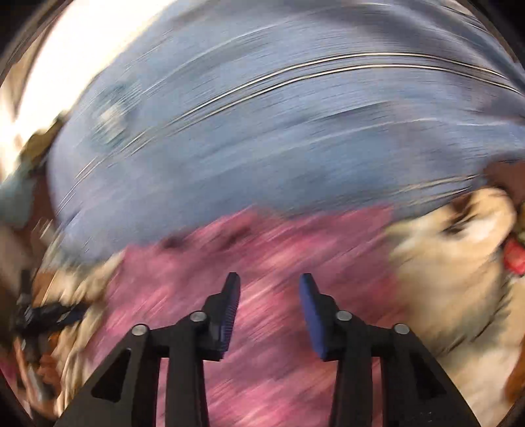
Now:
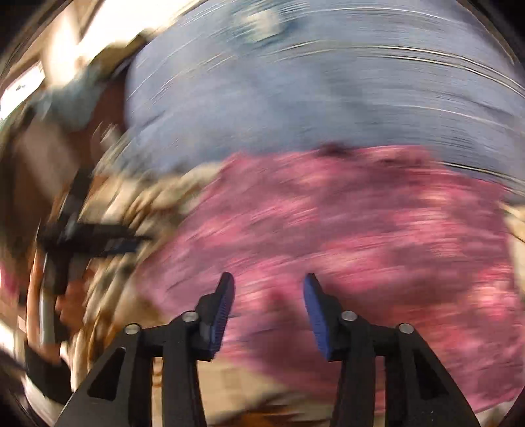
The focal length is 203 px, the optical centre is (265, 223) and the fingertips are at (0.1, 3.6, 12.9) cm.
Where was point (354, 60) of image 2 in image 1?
[177, 137]
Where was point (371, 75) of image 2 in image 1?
[194, 146]
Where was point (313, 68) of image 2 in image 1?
[150, 158]
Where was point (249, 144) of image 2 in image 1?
[134, 236]
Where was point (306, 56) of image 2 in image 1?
[143, 147]
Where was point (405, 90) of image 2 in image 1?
[228, 148]
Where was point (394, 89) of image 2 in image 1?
[216, 153]
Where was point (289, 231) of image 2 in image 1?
[152, 319]
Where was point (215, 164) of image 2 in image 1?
[121, 253]
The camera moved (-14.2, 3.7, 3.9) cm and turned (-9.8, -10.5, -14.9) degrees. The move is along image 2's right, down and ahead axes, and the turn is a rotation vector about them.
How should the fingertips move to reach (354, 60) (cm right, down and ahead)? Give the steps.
In image 1: (177, 137)
Lens distortion: too large to triangulate
Depth ≈ 16.7 cm
Right of the camera ≈ 10.8 cm
Down from the camera ≈ -19.7 cm
Offset = (right, down, depth) - fingertips = (10.8, -19.7, 16.7) - (0.1, 3.6, 12.9) = (10.7, -23.3, 3.8) cm
If I closed now, would that point be between the fingertips? no
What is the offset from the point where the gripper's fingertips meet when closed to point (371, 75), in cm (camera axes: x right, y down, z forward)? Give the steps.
In image 1: (194, 146)
Lens distortion: too large to triangulate
Depth ≈ 16.6 cm
Right of the camera ≈ 12.7 cm
Down from the camera ≈ -17.6 cm
Offset = (right, down, depth) - fingertips = (12.7, -17.6, 16.6) - (0.1, 3.6, 12.9) = (12.6, -21.2, 3.7) cm
If I closed now, would that point be between the fingertips? no
